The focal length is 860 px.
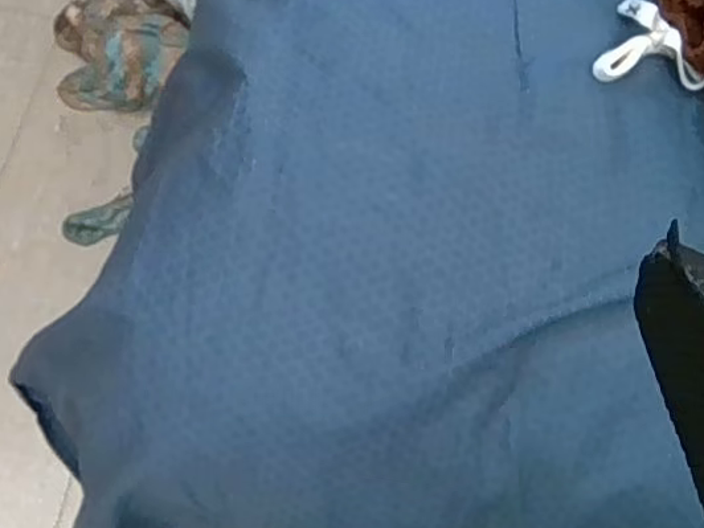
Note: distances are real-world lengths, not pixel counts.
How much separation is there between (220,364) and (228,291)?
0.114 ft

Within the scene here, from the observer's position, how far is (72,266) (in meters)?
1.00

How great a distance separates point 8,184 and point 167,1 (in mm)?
328

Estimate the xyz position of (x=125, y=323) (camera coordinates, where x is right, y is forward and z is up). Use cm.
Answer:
(-11.3, 41.4, -3.0)

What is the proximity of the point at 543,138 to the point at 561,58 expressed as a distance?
0.06 metres

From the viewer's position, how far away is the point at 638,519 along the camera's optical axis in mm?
411

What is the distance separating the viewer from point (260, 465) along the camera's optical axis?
15.73 inches

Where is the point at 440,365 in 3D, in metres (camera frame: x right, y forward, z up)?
(0.040, 0.408, -0.048)

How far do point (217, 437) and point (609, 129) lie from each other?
10.15 inches

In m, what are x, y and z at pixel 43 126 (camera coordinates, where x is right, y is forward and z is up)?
(-0.402, 1.078, 0.179)

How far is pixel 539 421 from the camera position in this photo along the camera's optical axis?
413 millimetres

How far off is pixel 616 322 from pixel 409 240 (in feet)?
0.34

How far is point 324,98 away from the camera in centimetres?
44.7

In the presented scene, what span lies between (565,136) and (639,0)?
112 mm

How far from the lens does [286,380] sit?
0.40 m

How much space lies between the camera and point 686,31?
51.2cm

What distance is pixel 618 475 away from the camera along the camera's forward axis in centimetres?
41.3

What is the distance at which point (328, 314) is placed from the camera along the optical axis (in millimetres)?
405
